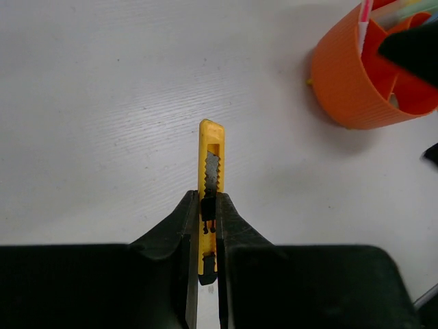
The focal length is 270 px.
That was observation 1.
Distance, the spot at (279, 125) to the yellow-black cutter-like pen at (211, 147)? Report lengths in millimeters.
approx. 219 millimeters
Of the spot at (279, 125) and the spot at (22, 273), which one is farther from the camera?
the spot at (279, 125)
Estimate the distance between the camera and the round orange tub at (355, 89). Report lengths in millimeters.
approx. 291 millimeters
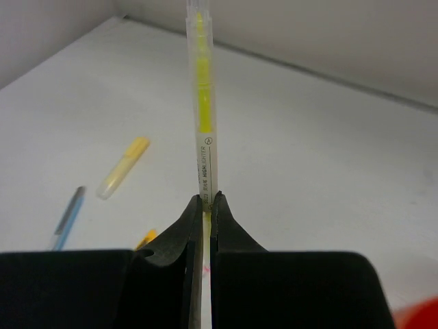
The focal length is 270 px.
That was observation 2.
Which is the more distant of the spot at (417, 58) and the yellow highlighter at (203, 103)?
the spot at (417, 58)
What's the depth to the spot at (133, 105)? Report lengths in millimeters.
approx. 531 millimeters
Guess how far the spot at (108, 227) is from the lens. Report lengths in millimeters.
approx. 385 millimeters
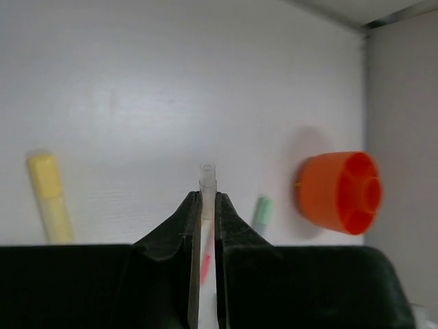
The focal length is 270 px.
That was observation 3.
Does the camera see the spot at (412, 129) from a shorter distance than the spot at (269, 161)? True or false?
false
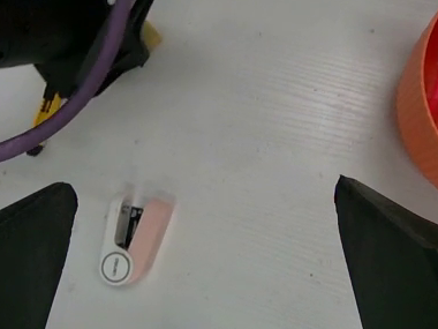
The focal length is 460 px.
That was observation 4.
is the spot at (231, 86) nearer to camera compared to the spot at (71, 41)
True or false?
false
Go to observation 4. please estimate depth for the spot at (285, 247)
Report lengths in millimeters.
approx. 339 millimeters
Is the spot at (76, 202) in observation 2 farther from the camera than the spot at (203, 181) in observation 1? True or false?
true
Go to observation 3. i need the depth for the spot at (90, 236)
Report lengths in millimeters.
approx. 316 millimeters
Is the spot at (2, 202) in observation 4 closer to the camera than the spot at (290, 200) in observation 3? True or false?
true
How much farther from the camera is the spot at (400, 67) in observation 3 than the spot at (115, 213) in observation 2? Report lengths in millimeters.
254 millimeters
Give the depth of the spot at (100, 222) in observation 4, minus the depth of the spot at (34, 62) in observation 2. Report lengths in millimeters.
-331 millimeters
